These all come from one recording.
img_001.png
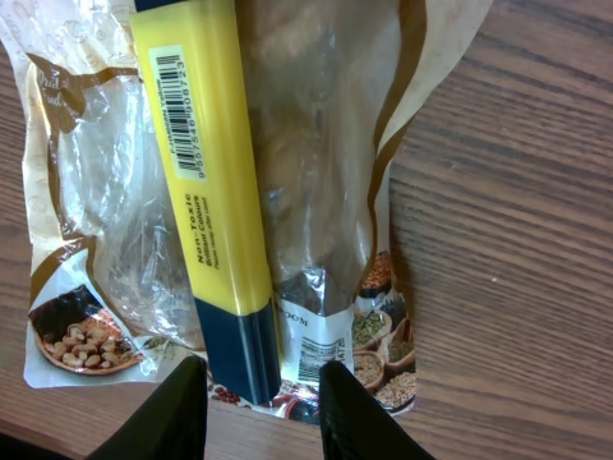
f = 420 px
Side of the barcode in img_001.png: left.
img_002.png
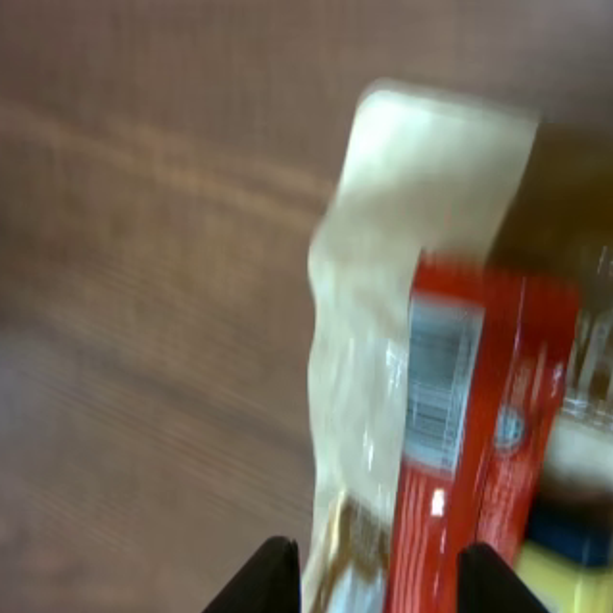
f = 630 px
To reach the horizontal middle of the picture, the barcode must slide left.
